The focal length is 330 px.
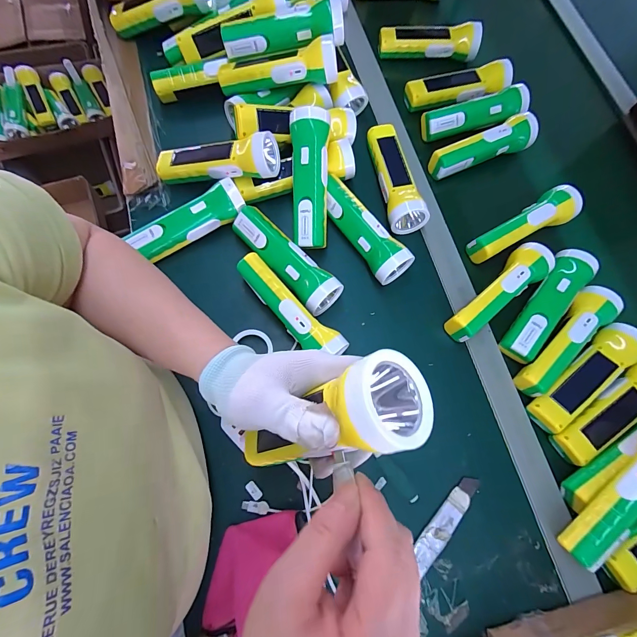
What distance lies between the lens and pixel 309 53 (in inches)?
17.54

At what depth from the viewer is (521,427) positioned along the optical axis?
15.84 inches

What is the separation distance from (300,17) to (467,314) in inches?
17.75

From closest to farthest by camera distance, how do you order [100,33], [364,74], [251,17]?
[251,17] < [100,33] < [364,74]

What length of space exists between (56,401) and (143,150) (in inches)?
16.07

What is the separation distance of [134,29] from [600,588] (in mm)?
986

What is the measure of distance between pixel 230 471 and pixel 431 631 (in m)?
0.26

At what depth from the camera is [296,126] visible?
41.4 cm

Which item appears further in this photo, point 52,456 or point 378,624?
point 52,456

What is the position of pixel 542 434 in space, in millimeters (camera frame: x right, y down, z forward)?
(281, 146, 406)

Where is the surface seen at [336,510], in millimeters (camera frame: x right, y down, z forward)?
(10, 103, 174)

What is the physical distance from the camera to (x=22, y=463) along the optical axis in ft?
0.56

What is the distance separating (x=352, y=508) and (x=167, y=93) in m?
0.60

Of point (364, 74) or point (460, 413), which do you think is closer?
point (460, 413)

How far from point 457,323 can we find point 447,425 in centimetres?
12.5

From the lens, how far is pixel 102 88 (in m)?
1.00

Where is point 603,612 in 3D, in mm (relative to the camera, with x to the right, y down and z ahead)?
(286, 296, 324)

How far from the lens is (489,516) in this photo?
0.37m

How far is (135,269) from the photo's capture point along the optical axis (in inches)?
11.85

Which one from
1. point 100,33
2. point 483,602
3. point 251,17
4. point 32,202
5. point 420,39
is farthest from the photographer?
point 420,39

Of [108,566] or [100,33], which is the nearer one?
[108,566]

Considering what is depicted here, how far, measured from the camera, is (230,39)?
0.46 metres

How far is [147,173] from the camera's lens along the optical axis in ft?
1.47
